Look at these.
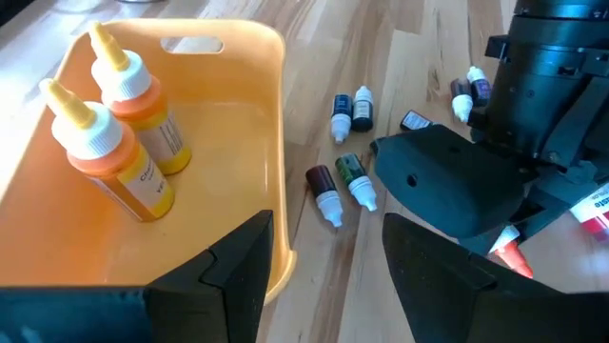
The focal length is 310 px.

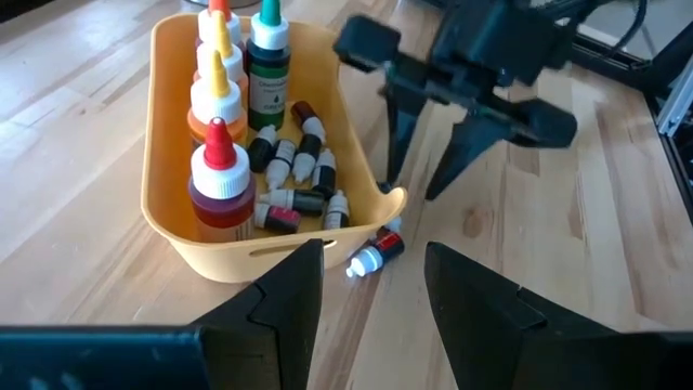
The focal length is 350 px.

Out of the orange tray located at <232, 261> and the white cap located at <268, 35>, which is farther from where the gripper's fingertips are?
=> The white cap
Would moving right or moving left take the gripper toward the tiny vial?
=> Left
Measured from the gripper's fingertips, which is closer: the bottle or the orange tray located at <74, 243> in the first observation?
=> The bottle
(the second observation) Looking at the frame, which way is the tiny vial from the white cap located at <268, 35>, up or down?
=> Down
